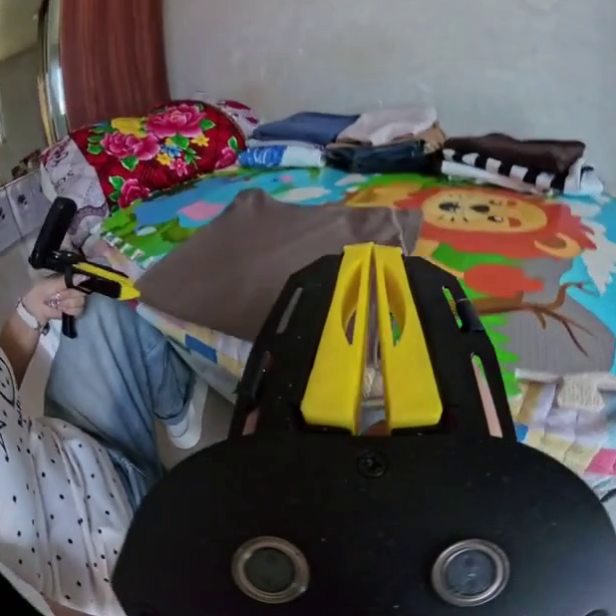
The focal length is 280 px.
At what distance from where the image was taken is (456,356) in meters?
0.07

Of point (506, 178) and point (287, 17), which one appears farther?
point (287, 17)

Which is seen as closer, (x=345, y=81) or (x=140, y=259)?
(x=140, y=259)

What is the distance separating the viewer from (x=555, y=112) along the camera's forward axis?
65.7 cm

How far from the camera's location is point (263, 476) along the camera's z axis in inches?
2.08

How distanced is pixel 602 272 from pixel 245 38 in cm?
195.1

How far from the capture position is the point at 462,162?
0.68m

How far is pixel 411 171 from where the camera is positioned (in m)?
0.85

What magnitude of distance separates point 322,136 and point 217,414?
120.0 centimetres

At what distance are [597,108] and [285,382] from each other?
4.920 feet

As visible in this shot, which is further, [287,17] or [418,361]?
[287,17]

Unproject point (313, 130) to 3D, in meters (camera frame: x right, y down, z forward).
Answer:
(-0.003, -0.741, 1.029)

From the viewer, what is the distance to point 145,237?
0.74 m

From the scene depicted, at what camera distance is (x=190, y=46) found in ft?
4.33

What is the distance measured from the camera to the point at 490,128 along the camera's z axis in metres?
0.88

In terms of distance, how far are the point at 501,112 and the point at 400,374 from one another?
136.7 centimetres

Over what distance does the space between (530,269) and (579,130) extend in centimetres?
106.2

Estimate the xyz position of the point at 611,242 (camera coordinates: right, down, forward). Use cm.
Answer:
(61.7, -9.7, 33.9)

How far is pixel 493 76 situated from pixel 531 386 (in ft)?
4.12

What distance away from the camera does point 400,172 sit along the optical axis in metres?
0.86

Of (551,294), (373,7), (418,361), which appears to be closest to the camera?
(418,361)

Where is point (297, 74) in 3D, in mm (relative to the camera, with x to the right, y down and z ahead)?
(-118, -1223, 1165)

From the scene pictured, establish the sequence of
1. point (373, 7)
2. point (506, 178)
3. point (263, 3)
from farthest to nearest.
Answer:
point (263, 3), point (373, 7), point (506, 178)
